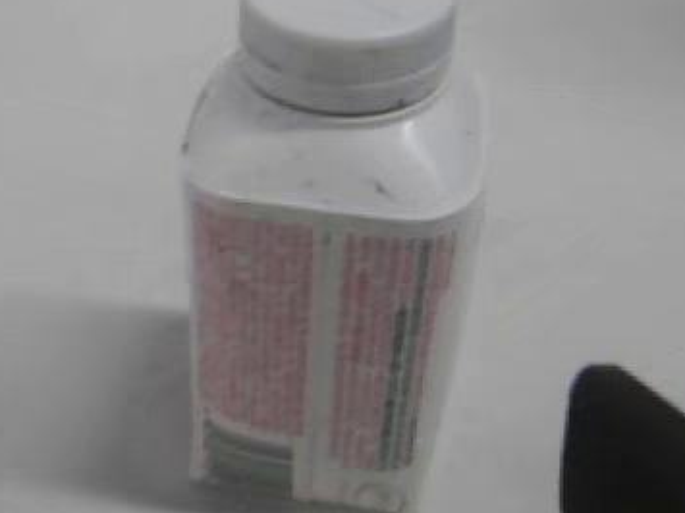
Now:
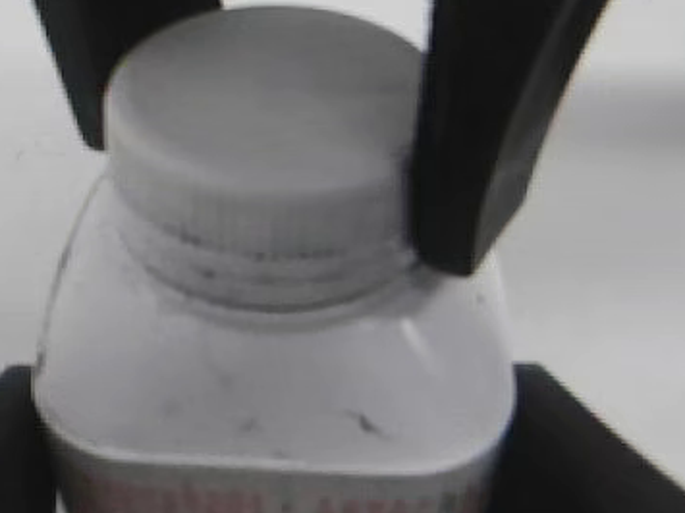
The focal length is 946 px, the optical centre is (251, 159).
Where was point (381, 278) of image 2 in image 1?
[400, 102]
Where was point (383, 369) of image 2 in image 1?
[401, 154]
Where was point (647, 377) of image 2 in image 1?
[639, 278]
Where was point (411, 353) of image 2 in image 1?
[420, 148]
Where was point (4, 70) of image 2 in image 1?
[134, 13]
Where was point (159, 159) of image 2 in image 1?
[278, 13]
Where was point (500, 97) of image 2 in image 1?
moved
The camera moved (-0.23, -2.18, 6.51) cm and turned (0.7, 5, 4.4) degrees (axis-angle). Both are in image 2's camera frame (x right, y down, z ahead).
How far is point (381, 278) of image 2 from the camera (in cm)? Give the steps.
In image 1: (400, 102)
Lens distortion: small
Corrected for the turn = (400, 102) rotated by (-0.7, -5, -4.4) degrees = (312, 106)
Disparity in y = 106 - 278 = -172 px
Pixels from centre = 106 - 159 = -53 px
Depth = (focal length · move down - pixels from centre · move ahead) / disparity = (946 · (-2.18) - (-53) · 6.51) / (-172) = (-2062.28 - (-345.03)) / (-172) = -1717.25 / (-172) = 10.0 cm
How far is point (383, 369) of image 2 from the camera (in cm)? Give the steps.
In image 1: (401, 154)
Lens distortion: small
Corrected for the turn = (401, 154) rotated by (-0.7, -5, -4.4) degrees = (317, 157)
Disparity in y = 157 - 369 = -212 px
Pixels from centre = 157 - 159 = -2 px
Depth = (focal length · move down - pixels from centre · move ahead) / disparity = (946 · (-2.18) - (-2) · 6.51) / (-212) = (-2062.28 - (-13.02)) / (-212) = -2049.26 / (-212) = 9.7 cm
